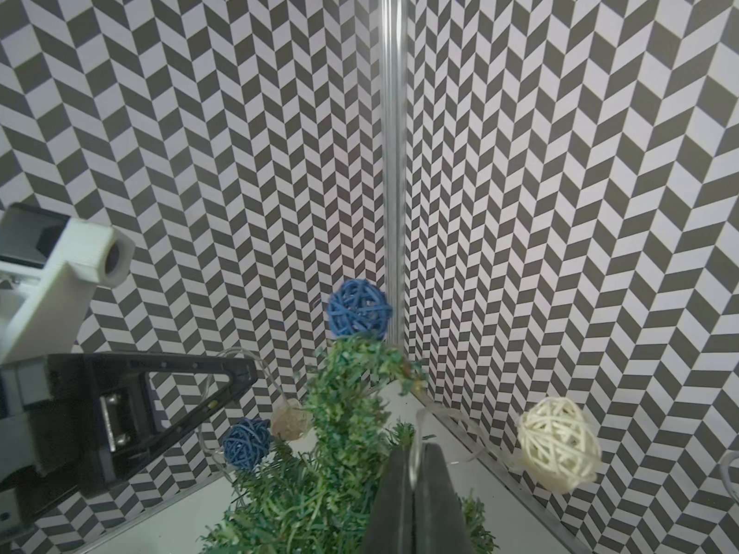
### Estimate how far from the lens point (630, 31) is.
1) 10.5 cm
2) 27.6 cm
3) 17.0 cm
2) 27.6 cm

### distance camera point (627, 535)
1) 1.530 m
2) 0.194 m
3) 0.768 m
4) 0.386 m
4) 0.386 m

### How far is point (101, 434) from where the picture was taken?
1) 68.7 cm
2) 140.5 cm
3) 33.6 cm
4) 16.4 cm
4) 16.4 cm

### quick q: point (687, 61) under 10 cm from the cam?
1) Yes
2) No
2) No

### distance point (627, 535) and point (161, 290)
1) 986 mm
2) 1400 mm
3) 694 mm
3) 694 mm

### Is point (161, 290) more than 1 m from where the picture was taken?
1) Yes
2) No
2) No

